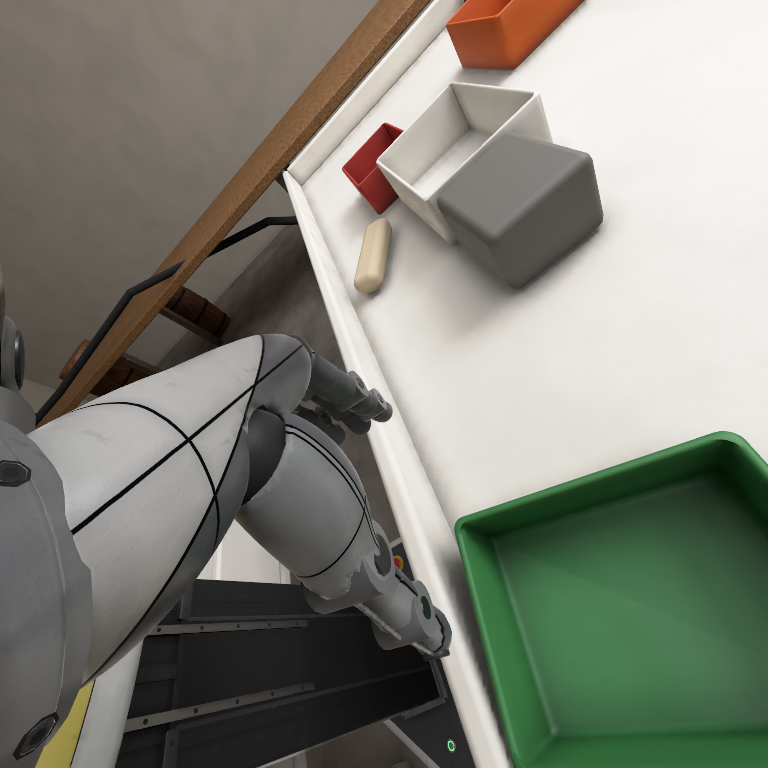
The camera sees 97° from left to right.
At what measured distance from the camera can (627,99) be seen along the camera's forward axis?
0.584 metres

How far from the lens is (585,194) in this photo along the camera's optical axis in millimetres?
452

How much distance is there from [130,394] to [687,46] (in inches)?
36.42

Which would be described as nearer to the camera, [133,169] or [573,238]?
[573,238]

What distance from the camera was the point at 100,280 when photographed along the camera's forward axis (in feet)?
12.977

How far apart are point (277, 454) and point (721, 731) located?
385 mm

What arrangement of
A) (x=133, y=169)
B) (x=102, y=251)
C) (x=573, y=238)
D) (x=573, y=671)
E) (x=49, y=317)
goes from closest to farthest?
(x=573, y=671), (x=573, y=238), (x=133, y=169), (x=102, y=251), (x=49, y=317)

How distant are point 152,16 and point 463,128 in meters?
3.738

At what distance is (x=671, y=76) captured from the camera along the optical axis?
21.59 inches

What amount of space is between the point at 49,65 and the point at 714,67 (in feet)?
14.920

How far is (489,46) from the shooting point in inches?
34.56

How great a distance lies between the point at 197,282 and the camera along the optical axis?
4280 mm

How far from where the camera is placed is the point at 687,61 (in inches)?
21.36

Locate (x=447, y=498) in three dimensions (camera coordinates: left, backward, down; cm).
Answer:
(-8.6, -45.5, 15.4)

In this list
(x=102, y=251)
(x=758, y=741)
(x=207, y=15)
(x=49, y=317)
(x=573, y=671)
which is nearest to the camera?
(x=758, y=741)

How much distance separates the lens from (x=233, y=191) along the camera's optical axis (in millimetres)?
2350

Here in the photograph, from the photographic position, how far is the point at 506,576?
36.5cm

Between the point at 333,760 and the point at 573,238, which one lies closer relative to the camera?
the point at 573,238

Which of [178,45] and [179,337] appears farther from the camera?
[179,337]

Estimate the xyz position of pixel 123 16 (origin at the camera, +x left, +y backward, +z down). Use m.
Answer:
(2.118, -2.742, -2.988)

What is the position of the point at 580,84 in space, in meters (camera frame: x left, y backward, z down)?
(-0.396, -0.680, -0.604)

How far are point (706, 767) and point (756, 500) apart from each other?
0.591ft

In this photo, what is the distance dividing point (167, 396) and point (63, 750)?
0.326 metres
